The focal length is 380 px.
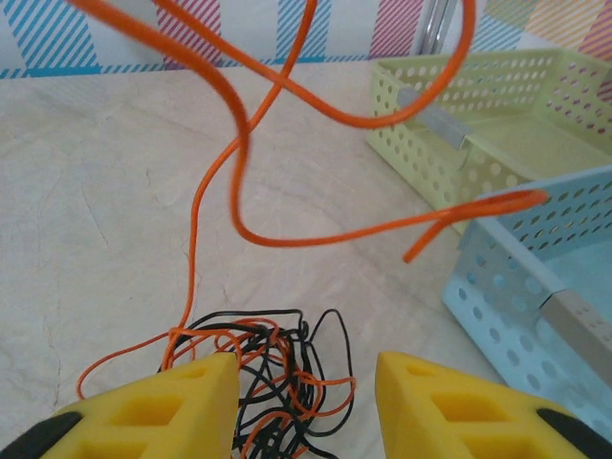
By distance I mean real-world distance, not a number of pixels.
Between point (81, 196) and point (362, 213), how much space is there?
0.756 feet

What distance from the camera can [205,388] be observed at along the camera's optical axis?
7.2cm

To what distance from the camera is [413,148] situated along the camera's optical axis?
1.084 feet

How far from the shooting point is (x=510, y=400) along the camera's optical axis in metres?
0.066

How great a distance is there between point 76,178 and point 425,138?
0.302m

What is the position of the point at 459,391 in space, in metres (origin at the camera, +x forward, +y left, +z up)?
(0.070, -0.030, -0.030)

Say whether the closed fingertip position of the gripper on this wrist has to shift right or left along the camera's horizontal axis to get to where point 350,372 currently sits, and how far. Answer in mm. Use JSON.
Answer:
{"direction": "right", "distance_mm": 26}

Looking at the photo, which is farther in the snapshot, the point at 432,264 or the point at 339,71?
the point at 339,71

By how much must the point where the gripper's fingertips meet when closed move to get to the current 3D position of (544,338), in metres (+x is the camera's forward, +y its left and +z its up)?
(0.085, -0.115, -0.016)

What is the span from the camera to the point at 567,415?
0.061 metres

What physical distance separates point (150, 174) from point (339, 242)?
0.584 ft

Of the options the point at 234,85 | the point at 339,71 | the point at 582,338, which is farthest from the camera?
the point at 339,71

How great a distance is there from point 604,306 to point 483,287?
4.90 inches

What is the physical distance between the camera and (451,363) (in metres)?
0.224

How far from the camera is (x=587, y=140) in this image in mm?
443

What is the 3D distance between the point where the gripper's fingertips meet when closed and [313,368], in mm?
128

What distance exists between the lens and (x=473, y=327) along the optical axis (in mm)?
227

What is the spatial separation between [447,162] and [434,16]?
48.4 cm

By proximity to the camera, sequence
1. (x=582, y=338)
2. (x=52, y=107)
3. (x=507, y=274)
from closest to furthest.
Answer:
1. (x=582, y=338)
2. (x=507, y=274)
3. (x=52, y=107)

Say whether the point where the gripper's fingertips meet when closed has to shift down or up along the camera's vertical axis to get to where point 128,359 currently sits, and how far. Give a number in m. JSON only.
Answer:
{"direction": "down", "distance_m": 0.036}

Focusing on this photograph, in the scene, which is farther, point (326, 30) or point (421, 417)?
point (326, 30)

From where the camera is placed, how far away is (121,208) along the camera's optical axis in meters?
0.295

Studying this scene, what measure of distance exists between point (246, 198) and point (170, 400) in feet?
0.842

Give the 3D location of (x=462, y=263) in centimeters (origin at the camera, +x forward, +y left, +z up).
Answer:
(22.4, -9.6, -2.0)

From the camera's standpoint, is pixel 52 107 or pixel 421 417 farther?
pixel 52 107

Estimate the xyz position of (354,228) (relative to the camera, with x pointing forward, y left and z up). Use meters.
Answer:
(0.304, -0.043, 0.002)

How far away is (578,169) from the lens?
40.0cm
